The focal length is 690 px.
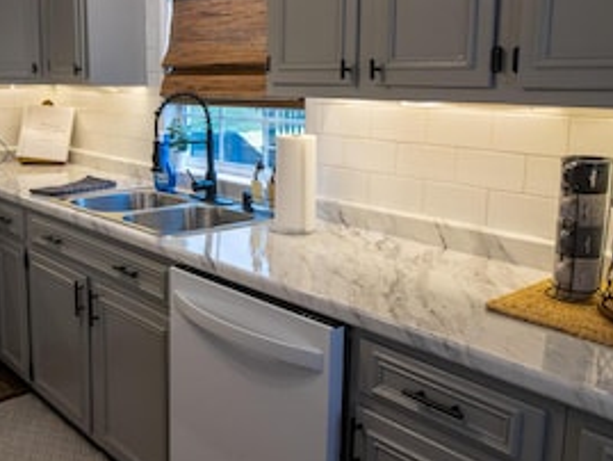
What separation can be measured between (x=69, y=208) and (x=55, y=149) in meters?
1.32

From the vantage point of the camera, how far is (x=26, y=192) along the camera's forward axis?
9.30 feet

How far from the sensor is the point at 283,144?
2.18 m

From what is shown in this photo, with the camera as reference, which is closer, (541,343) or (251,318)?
(541,343)

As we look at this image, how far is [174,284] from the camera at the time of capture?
6.58ft

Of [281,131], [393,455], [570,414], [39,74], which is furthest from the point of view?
[39,74]

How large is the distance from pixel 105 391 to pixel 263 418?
92 cm

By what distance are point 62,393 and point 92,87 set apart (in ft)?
5.23

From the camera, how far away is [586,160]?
1.63 meters

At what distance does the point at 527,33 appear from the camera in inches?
61.6

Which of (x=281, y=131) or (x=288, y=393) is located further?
(x=281, y=131)

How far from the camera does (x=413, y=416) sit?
1.52 metres

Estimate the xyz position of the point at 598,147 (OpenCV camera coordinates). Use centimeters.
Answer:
(72, -21, 181)

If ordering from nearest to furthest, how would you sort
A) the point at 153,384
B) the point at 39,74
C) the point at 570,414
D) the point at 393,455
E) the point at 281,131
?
the point at 570,414 < the point at 393,455 < the point at 153,384 < the point at 281,131 < the point at 39,74

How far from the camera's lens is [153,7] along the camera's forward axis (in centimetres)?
319

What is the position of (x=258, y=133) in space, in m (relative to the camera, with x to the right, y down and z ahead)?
(-0.21, -0.41, 2.86)

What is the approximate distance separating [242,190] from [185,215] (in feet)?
0.83

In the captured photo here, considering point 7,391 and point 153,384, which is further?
point 7,391

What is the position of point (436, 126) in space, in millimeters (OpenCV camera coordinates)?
(382, -315, 2119)

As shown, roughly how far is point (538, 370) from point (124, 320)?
1.43 metres

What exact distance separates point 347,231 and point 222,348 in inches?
25.7

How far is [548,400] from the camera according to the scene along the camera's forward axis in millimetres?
1309

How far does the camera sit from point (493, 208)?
2020 millimetres
